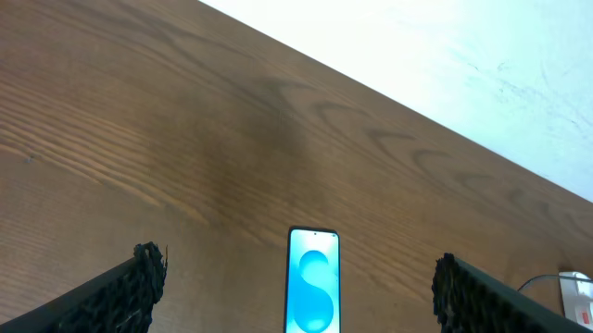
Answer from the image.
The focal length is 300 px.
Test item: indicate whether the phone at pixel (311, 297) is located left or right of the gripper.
right
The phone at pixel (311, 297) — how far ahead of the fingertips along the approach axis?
0.205 m
